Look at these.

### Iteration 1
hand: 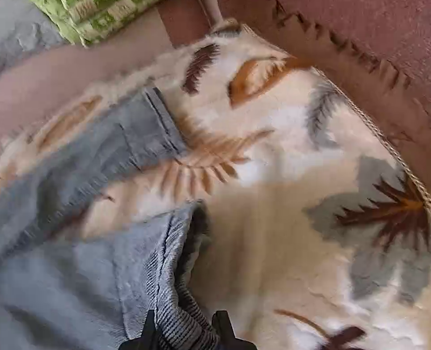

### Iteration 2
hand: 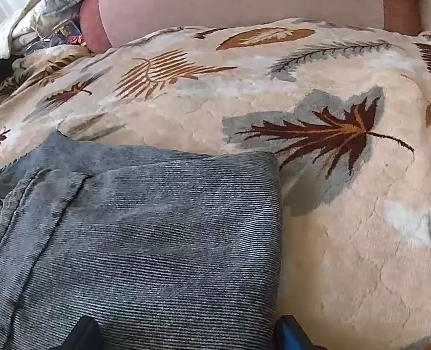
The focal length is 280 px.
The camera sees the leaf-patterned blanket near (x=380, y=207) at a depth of 6 inches.
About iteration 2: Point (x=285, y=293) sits 5 inches from the camera.
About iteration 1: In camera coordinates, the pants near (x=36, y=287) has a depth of 8 inches.
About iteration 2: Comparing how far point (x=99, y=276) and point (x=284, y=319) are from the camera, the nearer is point (x=284, y=319).
